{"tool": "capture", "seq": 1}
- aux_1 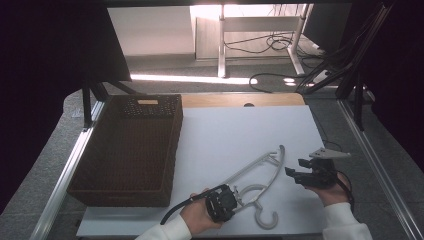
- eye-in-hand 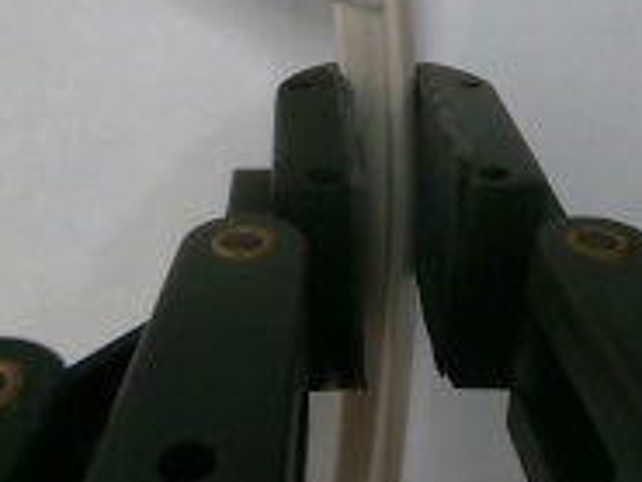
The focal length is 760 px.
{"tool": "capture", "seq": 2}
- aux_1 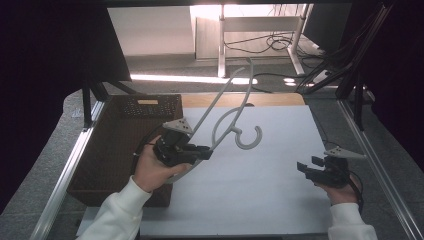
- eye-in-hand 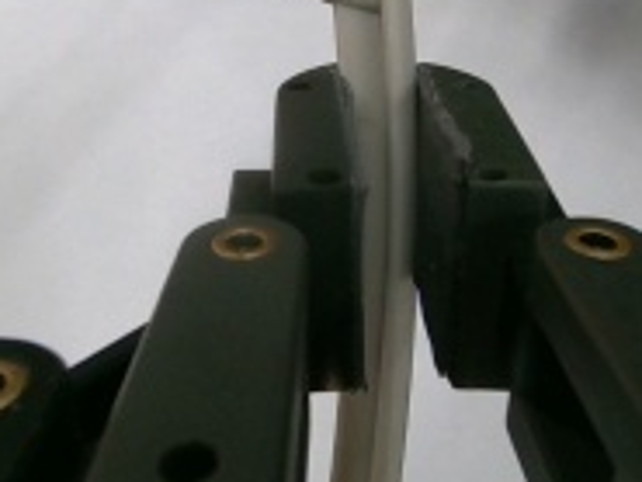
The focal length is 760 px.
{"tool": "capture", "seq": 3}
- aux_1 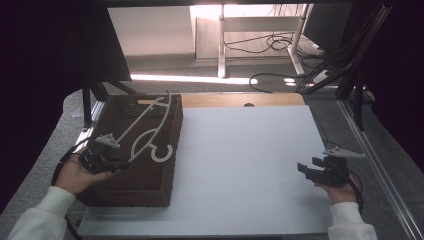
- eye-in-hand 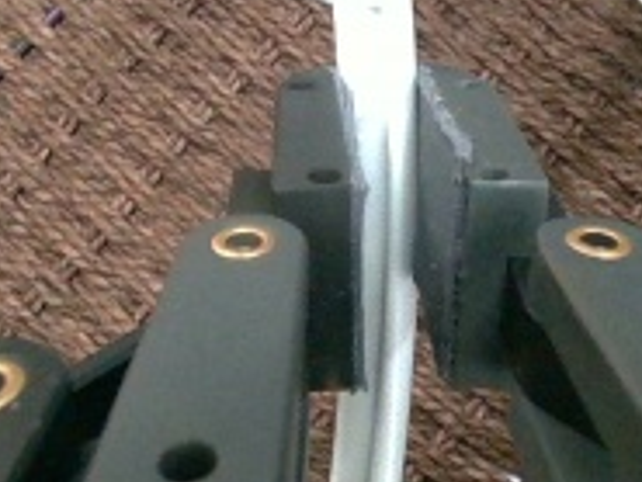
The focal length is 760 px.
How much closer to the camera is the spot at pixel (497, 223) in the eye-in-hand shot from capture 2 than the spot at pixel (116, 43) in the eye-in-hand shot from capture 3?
4.9 inches
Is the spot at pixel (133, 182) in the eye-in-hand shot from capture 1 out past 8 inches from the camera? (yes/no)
No
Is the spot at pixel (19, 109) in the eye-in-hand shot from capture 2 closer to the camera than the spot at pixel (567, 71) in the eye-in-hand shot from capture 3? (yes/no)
No
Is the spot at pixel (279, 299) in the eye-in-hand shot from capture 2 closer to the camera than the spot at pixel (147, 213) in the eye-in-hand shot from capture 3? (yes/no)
Yes
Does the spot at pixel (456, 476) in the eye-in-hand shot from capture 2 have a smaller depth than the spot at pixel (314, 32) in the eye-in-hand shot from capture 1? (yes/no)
No
